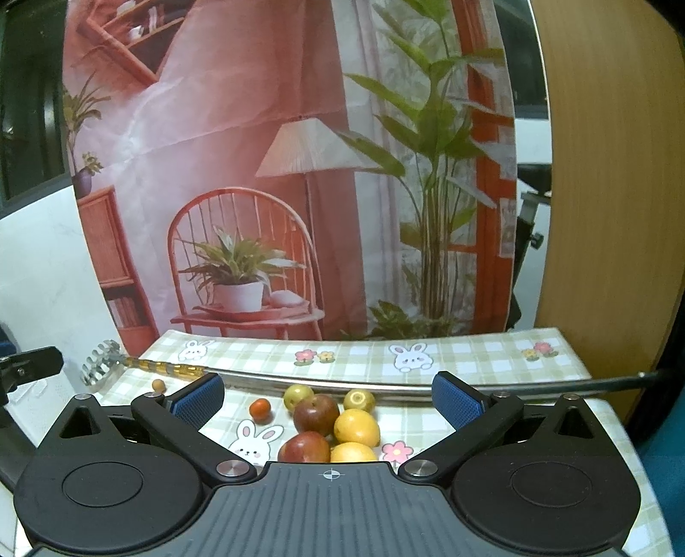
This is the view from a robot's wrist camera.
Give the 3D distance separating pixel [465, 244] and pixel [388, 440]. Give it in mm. 506 millimeters.
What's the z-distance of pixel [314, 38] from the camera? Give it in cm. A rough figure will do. 53 centimeters.
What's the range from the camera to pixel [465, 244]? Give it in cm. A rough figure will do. 71 centimeters.
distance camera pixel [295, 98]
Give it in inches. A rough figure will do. 24 inches.
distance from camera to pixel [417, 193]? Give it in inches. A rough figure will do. 27 inches.
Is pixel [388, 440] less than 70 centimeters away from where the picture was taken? Yes.
